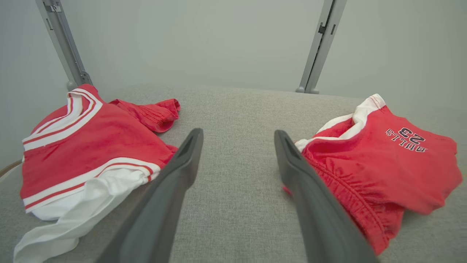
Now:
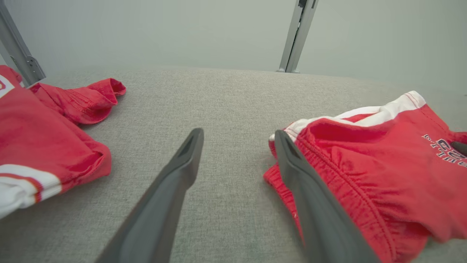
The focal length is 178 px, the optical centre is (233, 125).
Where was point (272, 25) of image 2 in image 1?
[293, 49]
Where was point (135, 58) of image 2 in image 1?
[171, 76]
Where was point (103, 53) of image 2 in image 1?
[145, 71]
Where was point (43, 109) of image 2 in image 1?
[135, 120]
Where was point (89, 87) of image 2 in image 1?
[157, 105]
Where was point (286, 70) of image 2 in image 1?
[305, 89]
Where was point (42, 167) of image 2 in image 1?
[147, 159]
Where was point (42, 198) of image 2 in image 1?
[151, 179]
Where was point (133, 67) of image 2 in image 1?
[180, 87]
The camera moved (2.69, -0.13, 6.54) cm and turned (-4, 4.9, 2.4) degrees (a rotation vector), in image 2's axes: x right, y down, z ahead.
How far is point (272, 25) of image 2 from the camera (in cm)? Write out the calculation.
In image 1: (293, 49)
Lens distortion: small
Without the rotation = (293, 49) rotated by (4, -4.9, -2.4) degrees = (275, 34)
Shift in y = 34 - 25 = 9 px, too small to triangulate
Depth ≈ 63.2 cm
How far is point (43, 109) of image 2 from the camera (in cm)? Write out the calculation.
In image 1: (135, 120)
Lens distortion: too large to triangulate
Depth ≈ 15.8 cm
